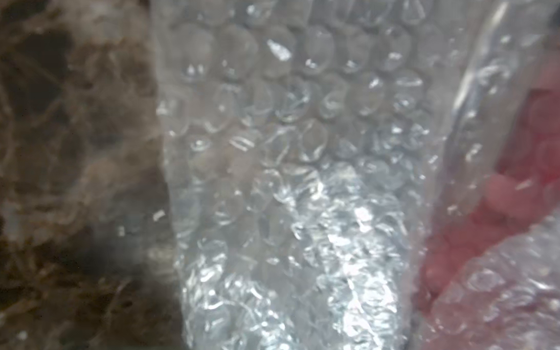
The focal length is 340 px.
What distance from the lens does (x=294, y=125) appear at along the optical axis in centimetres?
9.3

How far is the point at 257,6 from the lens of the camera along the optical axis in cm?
7.7

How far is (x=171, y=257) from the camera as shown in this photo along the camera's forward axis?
0.273ft

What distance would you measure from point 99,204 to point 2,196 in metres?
0.018

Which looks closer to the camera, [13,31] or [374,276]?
[13,31]

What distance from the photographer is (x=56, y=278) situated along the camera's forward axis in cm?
6.6

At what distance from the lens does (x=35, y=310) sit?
65mm

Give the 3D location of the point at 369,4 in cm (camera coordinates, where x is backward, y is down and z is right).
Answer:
(-9.1, -3.7, 2.0)

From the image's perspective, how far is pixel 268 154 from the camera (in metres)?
0.092

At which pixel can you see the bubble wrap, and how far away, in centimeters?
[288, 117], 9.1 centimeters

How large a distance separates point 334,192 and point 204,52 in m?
0.056

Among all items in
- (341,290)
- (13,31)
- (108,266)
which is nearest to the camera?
(13,31)

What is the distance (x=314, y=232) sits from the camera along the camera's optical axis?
0.362 feet

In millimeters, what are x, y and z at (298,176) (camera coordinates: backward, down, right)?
(-100, 1, 4)

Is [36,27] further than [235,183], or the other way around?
[235,183]

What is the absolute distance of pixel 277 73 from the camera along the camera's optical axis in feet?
0.279

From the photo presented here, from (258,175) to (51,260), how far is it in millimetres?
53

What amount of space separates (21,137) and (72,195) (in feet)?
0.046
